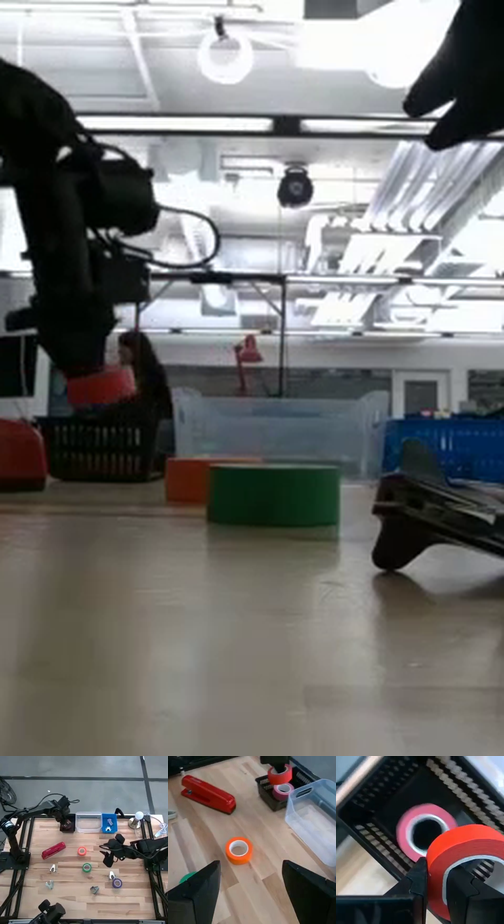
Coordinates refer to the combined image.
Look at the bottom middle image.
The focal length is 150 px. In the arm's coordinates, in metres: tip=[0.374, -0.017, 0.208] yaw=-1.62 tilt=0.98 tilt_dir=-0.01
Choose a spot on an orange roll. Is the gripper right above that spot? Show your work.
Orange roll: at (238, 851)
Spot straight below the gripper: (251, 916)
Gap right in the image ≈ -0.024 m
Gap up in the image ≈ 0.145 m
Image right, in the arm's axes = (cos(yaw), sin(yaw)) = (cos(-1.62), sin(-1.62)) = (-0.049, -0.999)
Image up, in the arm's axes = (-sin(yaw), cos(yaw)) = (0.999, -0.049)
Move = gap right × image right + gap up × image up = -0.024 × (-0.049, -0.999) + 0.145 × (0.999, -0.049) = (0.146, 0.017) m
Goal = tip + move = (0.374, -0.017) + (0.146, 0.017) = (0.520, 0.000) m
Length of the move = √(0.146² + 0.017²) = 0.147 m
Lined up (within 0.02 m)? 0.147 ≥ 0.02, so no
